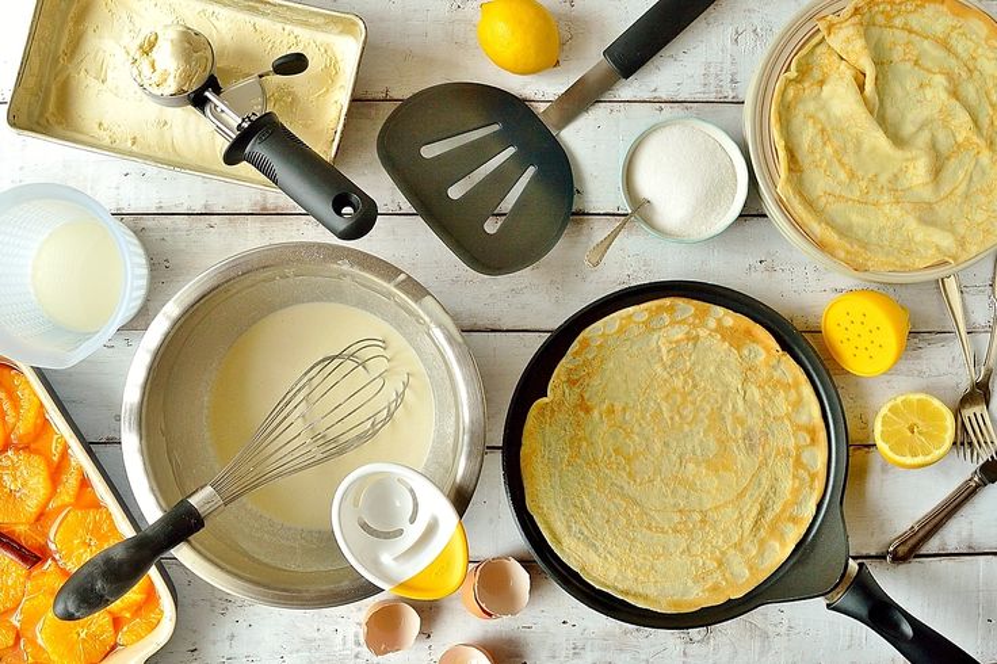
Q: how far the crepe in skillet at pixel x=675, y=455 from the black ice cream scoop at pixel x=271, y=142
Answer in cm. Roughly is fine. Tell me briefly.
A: My estimate is 37 cm.
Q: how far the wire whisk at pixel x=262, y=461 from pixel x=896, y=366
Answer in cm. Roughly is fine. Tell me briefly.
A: My estimate is 47 cm.
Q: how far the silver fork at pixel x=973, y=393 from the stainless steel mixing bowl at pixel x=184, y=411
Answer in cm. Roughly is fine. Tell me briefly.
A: My estimate is 58 cm.
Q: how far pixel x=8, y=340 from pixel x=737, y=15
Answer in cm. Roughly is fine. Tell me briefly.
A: My estimate is 58 cm.
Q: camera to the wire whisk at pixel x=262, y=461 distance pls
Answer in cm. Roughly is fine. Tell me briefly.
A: 100 cm or so.
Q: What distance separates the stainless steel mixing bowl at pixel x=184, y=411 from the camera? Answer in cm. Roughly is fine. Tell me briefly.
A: About 100 cm.
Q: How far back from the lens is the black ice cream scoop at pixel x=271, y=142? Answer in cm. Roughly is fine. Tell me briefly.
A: Somewhere near 94 cm.
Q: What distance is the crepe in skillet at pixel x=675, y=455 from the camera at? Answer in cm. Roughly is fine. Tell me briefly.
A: Its depth is about 104 cm.
